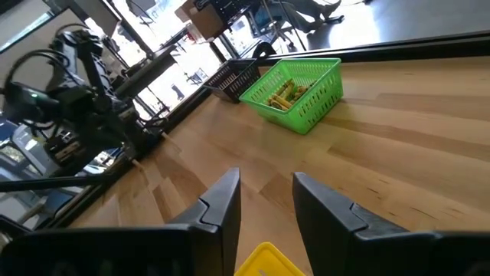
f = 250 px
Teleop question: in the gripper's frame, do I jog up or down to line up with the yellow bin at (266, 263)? down
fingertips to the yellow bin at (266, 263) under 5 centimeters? No
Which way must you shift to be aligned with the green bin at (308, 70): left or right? right
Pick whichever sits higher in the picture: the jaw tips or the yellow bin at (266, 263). The jaw tips
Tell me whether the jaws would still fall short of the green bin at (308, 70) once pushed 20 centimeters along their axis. Yes
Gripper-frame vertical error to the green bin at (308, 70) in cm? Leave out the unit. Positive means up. 1.8
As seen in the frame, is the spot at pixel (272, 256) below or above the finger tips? Below
